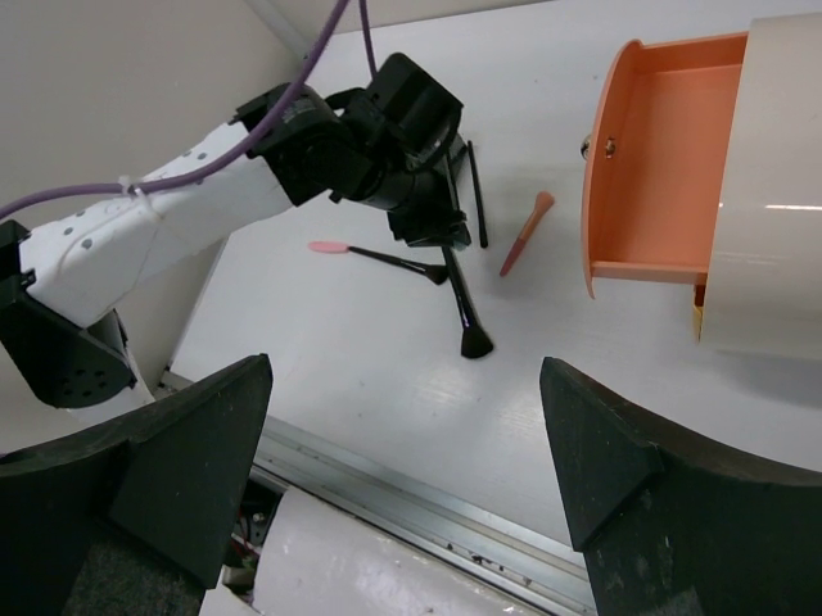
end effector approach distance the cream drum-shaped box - 145 millimetres
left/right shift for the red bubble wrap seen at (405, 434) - red bubble wrap not visible
